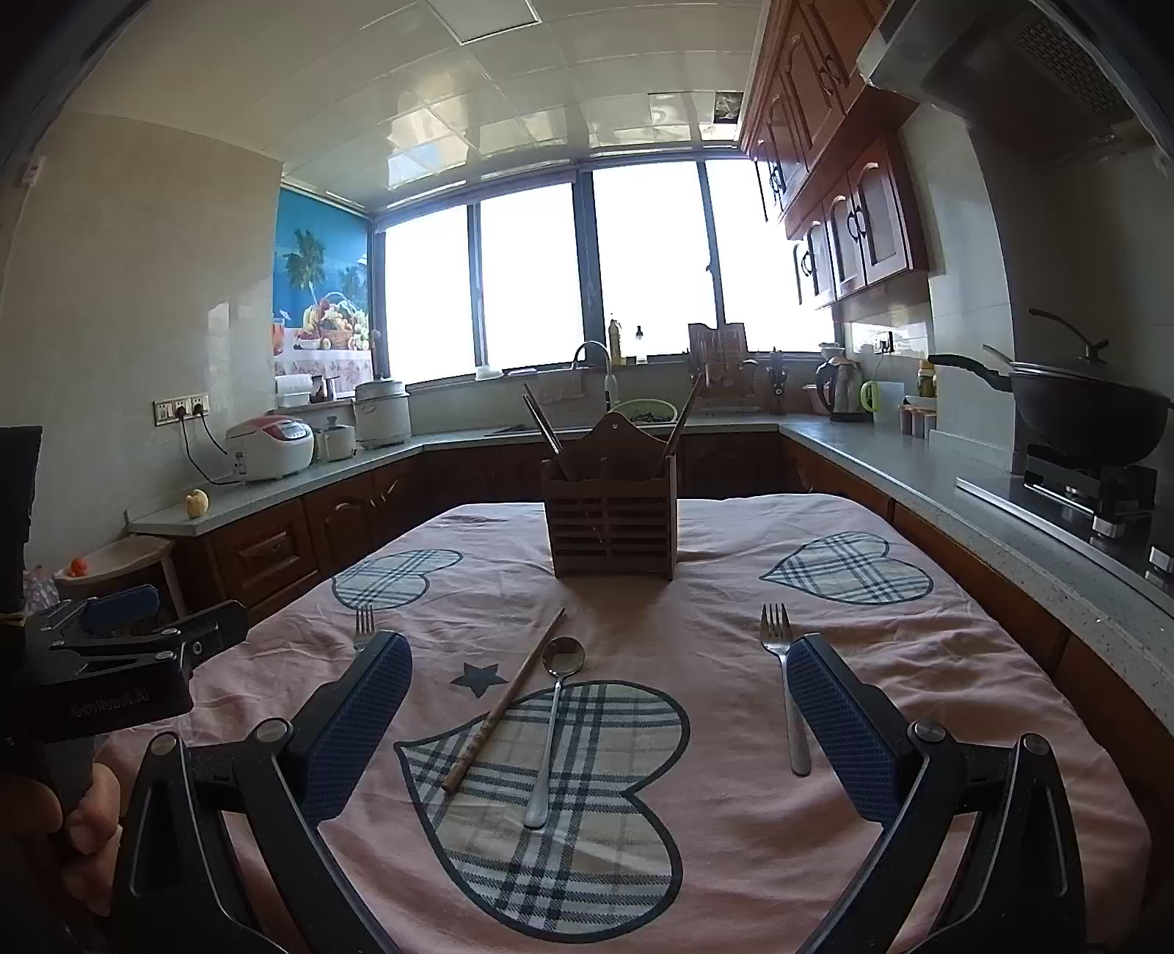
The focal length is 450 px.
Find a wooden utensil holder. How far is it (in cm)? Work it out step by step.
Location: (605, 525)
Opposite edges: (547, 517), (676, 517)
Size in the image = 676 - 547 = 129 px
True size: about 15.0 cm
Distance = focal length * true size / size in the image = 450 * 15.0 / 129 = 52.3 cm
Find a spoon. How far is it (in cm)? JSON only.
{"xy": [564, 654], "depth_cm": 35.1}
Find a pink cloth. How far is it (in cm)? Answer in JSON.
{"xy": [768, 842], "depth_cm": 17.1}
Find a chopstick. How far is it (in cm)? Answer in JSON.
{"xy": [478, 740], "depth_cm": 26.8}
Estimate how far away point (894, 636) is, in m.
0.316
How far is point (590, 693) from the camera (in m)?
0.319
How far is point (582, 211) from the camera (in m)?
2.117
